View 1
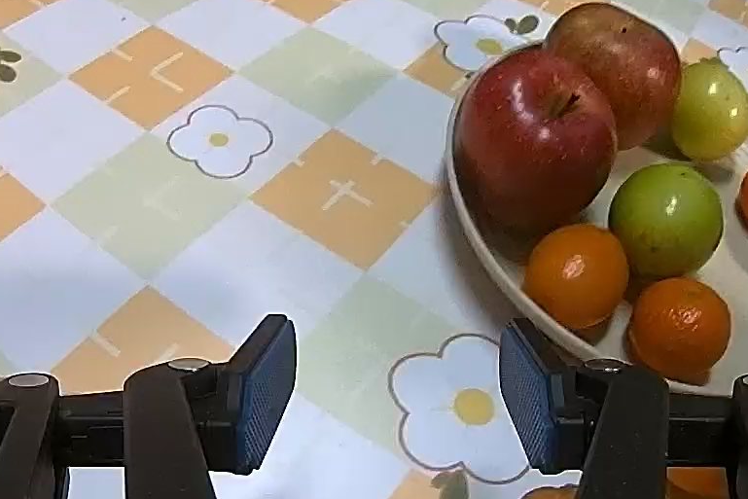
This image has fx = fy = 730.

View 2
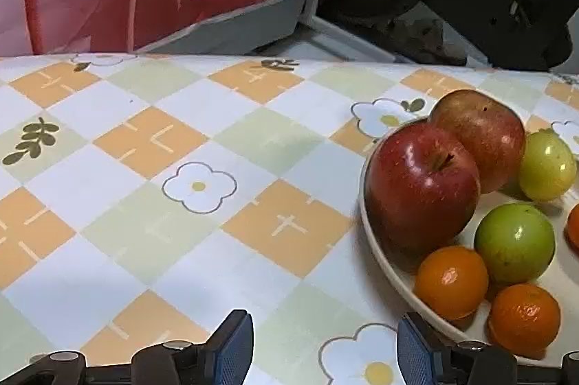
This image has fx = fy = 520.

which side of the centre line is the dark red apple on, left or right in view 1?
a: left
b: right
b: right
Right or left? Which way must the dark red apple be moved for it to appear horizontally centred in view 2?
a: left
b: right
a: left
